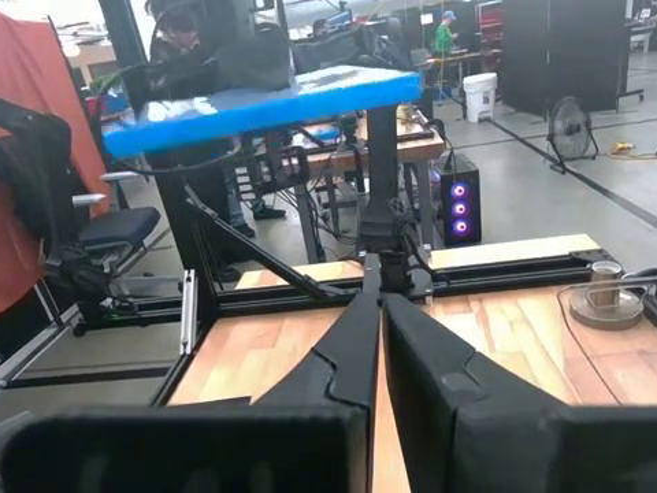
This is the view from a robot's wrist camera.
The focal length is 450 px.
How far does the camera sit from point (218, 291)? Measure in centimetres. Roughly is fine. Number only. 89
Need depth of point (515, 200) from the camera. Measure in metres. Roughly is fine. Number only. 3.54
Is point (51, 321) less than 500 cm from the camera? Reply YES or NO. YES.
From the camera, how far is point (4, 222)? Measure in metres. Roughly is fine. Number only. 2.35
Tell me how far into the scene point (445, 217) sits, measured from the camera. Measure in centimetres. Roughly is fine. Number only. 293
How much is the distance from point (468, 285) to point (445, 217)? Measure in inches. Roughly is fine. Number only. 88
